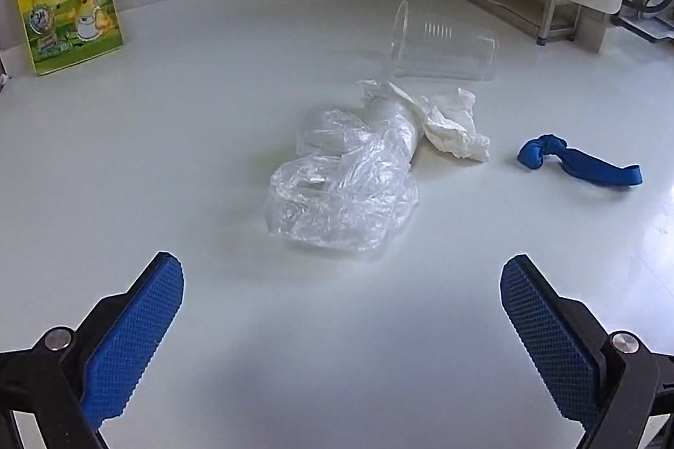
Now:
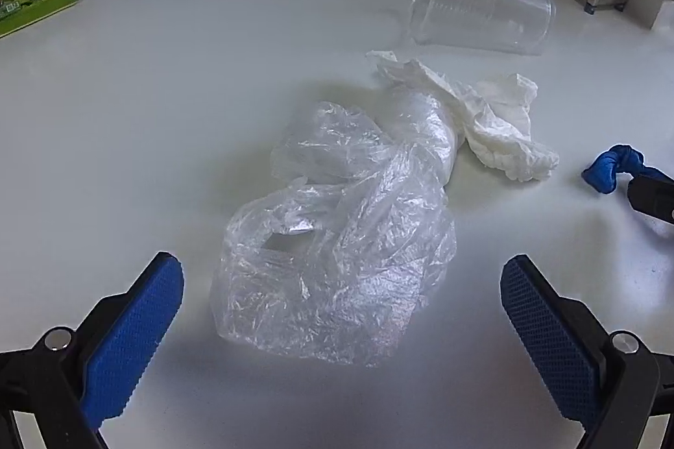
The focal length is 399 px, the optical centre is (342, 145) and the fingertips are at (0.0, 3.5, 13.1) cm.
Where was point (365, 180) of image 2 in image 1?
[355, 151]
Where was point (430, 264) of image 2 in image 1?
[399, 202]
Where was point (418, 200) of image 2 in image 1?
[390, 163]
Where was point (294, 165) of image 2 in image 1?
[309, 147]
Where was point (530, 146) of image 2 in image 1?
[467, 132]
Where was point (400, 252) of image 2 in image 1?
[379, 192]
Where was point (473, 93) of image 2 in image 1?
[425, 100]
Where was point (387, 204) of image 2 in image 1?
[370, 164]
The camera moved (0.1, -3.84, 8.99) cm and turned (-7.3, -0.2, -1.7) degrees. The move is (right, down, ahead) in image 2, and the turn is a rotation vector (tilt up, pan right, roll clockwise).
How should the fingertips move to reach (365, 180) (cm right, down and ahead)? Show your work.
Match in image 1: (355, 151)
Lens distortion: small
With the camera's turn undone = (355, 151) rotated by (7.3, 0.2, 1.7) degrees = (357, 100)
Parallax in y = 100 − 180 = -80 px
Pixels from centre = 100 − 145 = -45 px
Depth = (focal length × move down − pixels from centre × move ahead) ÷ parallax = (399 × (-3.84) − (-45) × 8.99) ÷ (-80) = (-1532.16 − (-404.55)) ÷ (-80) = -1127.61 ÷ (-80) = 14.1 cm
Right of the camera = (x − centre x) × depth ÷ focal length = (365 − 342) × 14.1 ÷ 399 = 0.8 cm
Down from the camera = (y − centre y) × depth ÷ focal length = (180 − 145) × 14.1 ÷ 399 = 1.2 cm
Offset = (right, down, depth) − fingertips = (0.8, 1.2, 14.1) − (0.0, 3.5, 13.1) = (0.8, -2.3, 1.0) cm
Would the fingertips close on that exact spot? no
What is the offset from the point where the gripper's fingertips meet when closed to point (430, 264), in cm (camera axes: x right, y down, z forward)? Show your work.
Match in image 1: (399, 202)
Lens distortion: small
With the camera's turn undone = (399, 202) rotated by (7.3, 0.2, 1.7) degrees = (399, 152)
Parallax in y = 152 − 264 = -112 px
Pixels from centre = 152 − 145 = 7 px
Depth = (focal length × move down − pixels from centre × move ahead) ÷ parallax = (399 × (-3.84) − 7 × 8.99) ÷ (-112) = (-1532.16 − 62.93) ÷ (-112) = -1595.09 ÷ (-112) = 14.2 cm
Right of the camera ≈ 3.3 cm
Down from the camera ≈ 4.5 cm
Offset = (right, down, depth) − fingertips = (3.3, 4.5, 14.2) − (0.0, 3.5, 13.1) = (3.3, 1.0, 1.1) cm
Would the fingertips close on that exact spot? maybe
